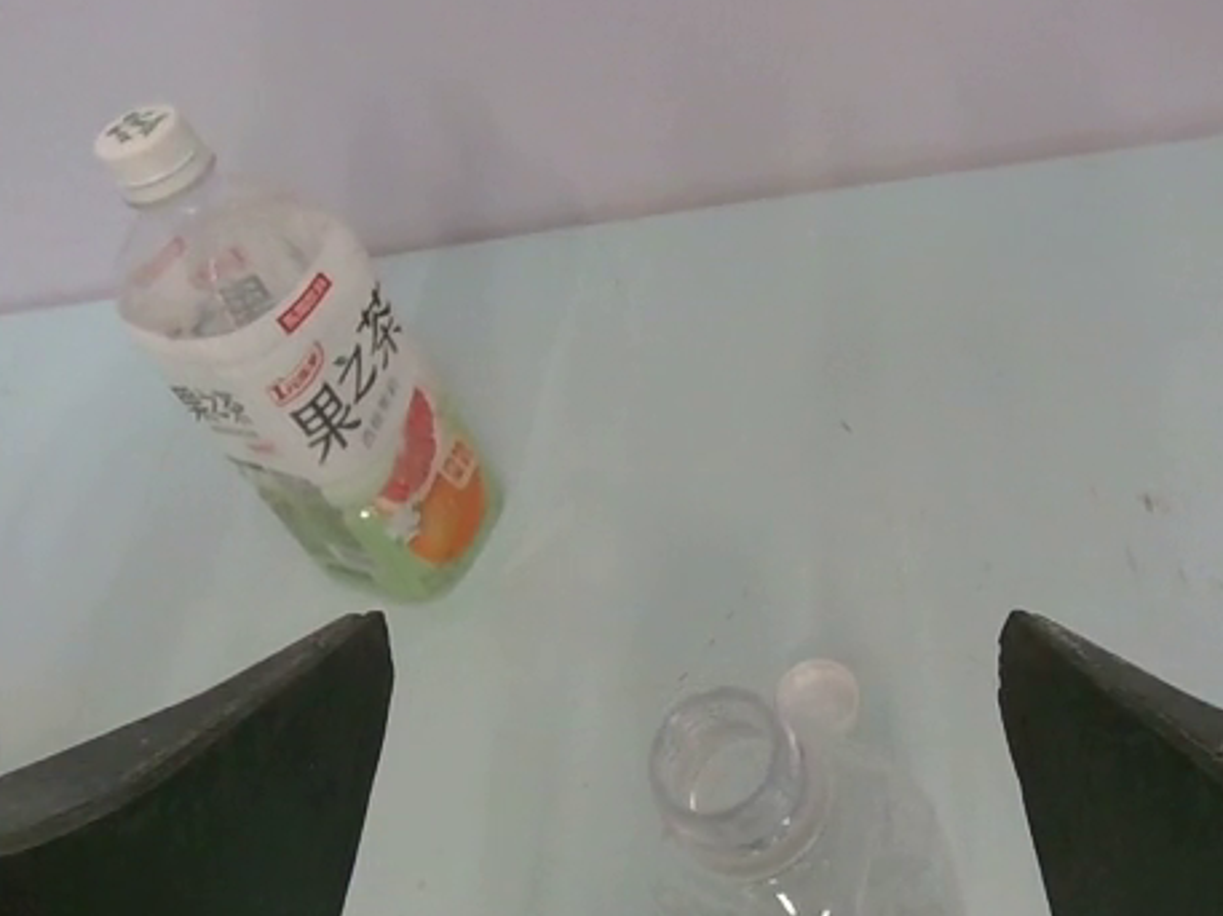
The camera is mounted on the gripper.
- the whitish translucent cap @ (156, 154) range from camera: 12.8 in.
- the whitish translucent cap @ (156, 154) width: 1.1 in.
